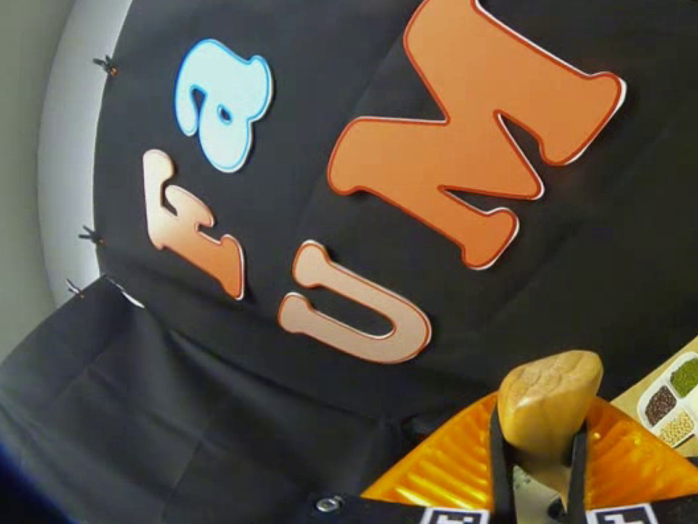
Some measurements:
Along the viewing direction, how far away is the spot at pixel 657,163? Approx. 42.9 centimeters
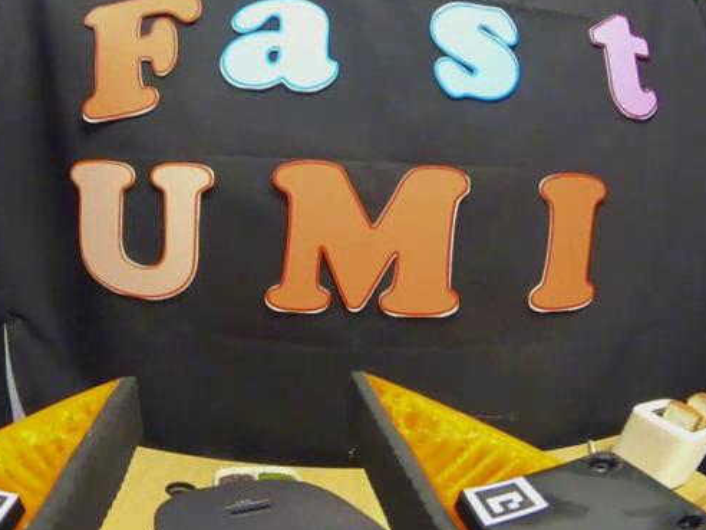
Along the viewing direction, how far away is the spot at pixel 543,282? Approx. 88.3 centimeters
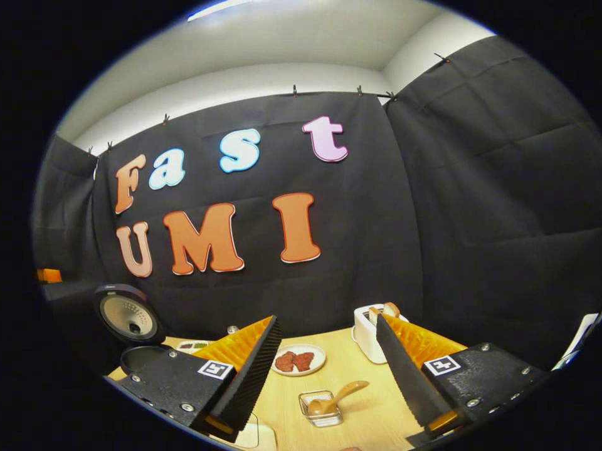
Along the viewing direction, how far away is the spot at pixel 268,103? Approx. 83.5 centimeters
